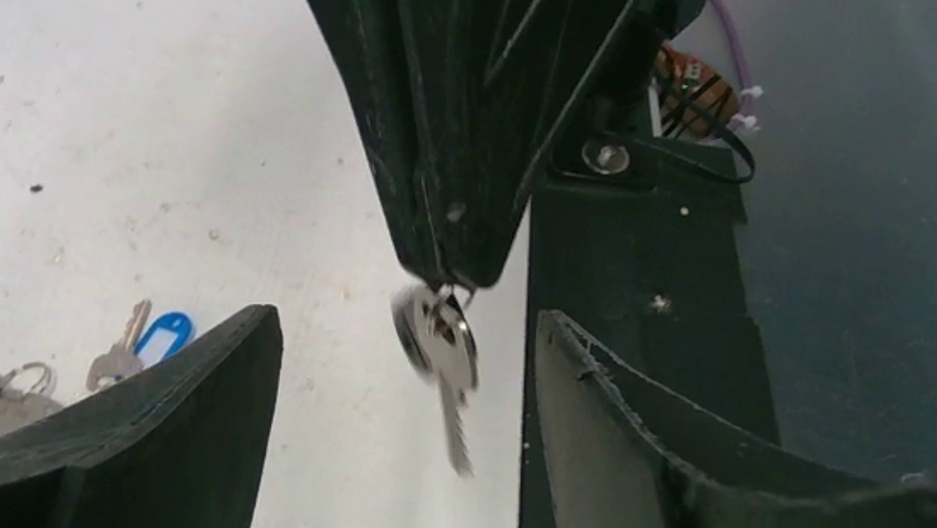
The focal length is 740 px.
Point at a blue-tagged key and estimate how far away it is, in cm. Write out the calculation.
Pixel: (161, 332)
Endpoints: (140, 361), (186, 315)
Span in pixels = √((186 − 140)² + (361 − 315)²) = 65 px
Real span ≈ 3.1 cm
Distance from the camera = focal length × real span ÷ span in pixels = 740 × 3.1 ÷ 65 = 35.3 cm
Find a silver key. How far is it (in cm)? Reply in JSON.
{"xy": [432, 327], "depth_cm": 15.3}
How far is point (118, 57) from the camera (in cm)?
48.2
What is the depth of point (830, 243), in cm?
45.7
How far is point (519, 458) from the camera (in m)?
0.354
